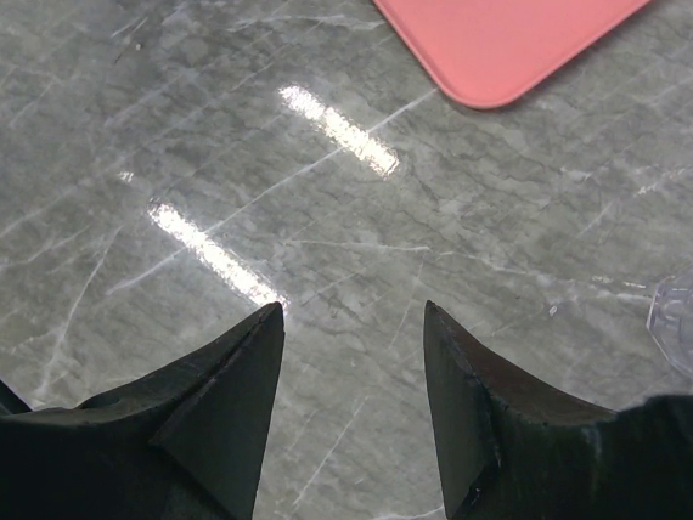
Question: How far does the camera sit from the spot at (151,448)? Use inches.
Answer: Maybe 2.5 in.

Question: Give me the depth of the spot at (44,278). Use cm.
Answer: It's 35.2 cm away.

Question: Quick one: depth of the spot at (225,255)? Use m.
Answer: Estimated at 0.324 m.

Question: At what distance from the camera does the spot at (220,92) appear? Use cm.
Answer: The spot at (220,92) sits about 32.6 cm away.

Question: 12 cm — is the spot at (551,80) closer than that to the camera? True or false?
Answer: False

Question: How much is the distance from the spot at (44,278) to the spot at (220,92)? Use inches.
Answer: Close to 7.3 in.

